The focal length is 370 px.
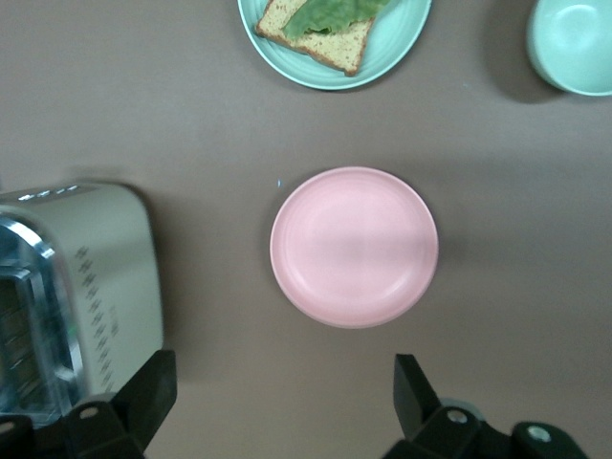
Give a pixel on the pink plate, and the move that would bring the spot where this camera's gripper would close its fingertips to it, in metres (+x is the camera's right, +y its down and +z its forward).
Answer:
[354, 247], offset (0.067, -0.045, 0.302)

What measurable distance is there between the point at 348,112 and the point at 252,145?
119mm

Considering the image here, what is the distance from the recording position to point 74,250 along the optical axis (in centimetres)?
32.5

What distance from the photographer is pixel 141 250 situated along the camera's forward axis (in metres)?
0.434

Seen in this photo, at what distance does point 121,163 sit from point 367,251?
1.067ft

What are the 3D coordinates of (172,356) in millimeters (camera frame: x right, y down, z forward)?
(-55, 49, 148)

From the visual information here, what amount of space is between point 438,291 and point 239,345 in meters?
0.277

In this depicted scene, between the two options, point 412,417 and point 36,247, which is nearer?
point 412,417

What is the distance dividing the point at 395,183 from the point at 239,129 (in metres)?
0.194

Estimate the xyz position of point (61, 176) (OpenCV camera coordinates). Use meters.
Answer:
(-0.314, -0.073, 0.467)

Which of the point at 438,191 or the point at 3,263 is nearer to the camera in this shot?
the point at 3,263

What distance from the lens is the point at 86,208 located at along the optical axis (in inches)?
14.27

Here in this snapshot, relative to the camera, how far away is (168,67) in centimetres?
42.5

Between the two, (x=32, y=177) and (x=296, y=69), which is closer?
(x=296, y=69)

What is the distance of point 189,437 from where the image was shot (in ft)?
1.832

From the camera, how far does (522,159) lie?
1.398 feet

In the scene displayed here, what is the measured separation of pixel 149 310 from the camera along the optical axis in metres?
0.451

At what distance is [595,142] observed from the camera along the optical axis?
416 millimetres
